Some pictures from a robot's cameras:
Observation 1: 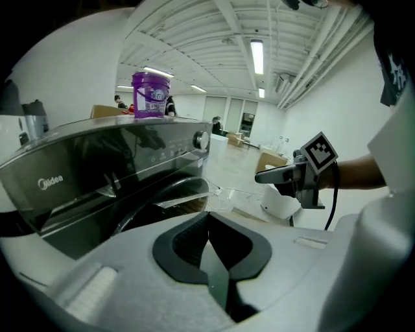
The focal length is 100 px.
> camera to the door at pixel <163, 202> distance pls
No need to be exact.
It's 8 inches away.
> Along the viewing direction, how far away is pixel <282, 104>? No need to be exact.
I'd estimate 118 inches.
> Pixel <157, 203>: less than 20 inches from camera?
Yes
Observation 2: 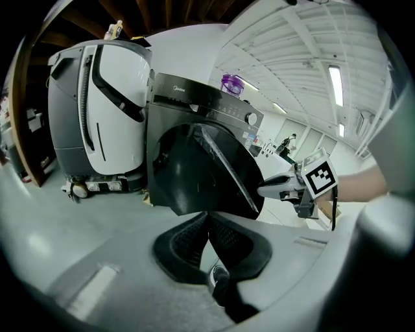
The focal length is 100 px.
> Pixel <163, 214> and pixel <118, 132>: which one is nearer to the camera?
Pretty sure it's pixel <118, 132>.
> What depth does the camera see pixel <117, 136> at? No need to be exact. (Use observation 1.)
That's 5 inches.
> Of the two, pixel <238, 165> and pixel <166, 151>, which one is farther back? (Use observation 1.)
The more distant is pixel <238, 165>.
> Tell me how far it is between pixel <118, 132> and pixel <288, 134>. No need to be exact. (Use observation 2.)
Roughly 252 inches in a straight line.
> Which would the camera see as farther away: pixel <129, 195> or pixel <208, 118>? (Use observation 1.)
Pixel <208, 118> lies farther out.
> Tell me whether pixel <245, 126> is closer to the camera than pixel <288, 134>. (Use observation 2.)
Yes
